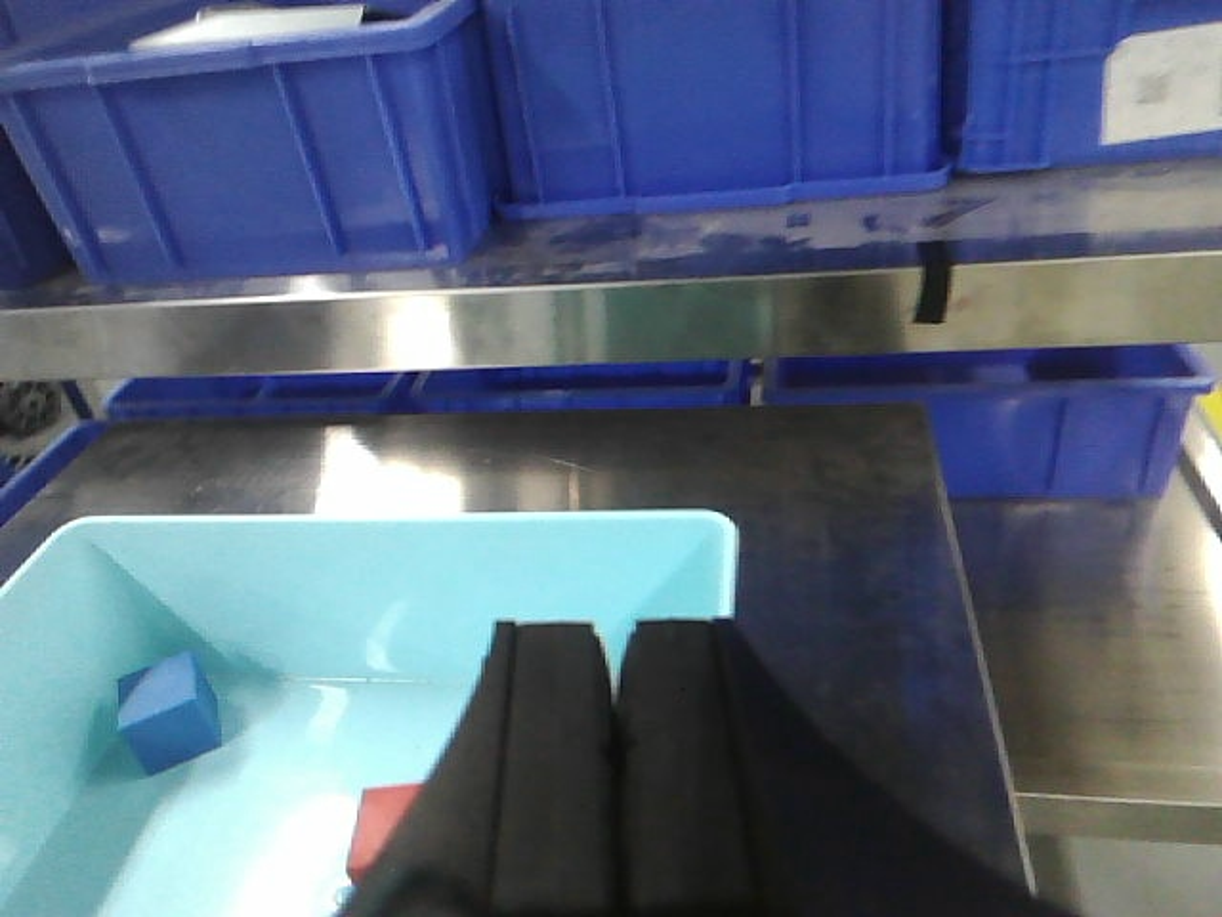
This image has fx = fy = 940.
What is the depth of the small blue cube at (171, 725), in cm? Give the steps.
Physical size ≈ 4.7 cm
Endpoints: (148, 668), (186, 759)
Size in pixels = √((186 - 148)² + (759 - 668)²) = 99 px
Depth = focal length · physical size / size in pixels = 940 · 4.7 / 99 = 44.6 cm
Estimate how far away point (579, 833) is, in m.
0.079
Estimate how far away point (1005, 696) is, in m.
0.913
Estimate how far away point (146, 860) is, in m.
0.408
